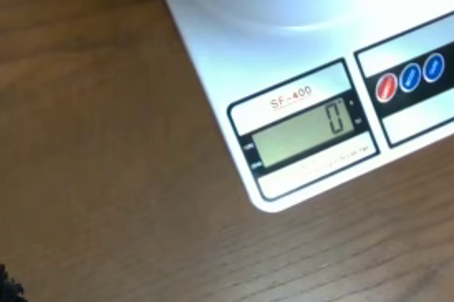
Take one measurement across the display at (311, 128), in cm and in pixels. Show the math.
True span ≈ 5.0 cm
Opposite edges: (259, 151), (346, 114)
Apparent span = sqrt((346 - 259)^2 + (151 - 114)^2) = 95 px
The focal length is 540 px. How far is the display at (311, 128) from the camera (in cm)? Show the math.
Distance = focal length * true span / apparent span = 540 * 5.0 / 95 = 28.4 cm
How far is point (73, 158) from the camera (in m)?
0.288
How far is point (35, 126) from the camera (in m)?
0.287
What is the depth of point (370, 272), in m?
0.301
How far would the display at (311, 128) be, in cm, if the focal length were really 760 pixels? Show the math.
Distance = focal length * true span / apparent span = 760 * 5.0 / 95 = 40.0 cm
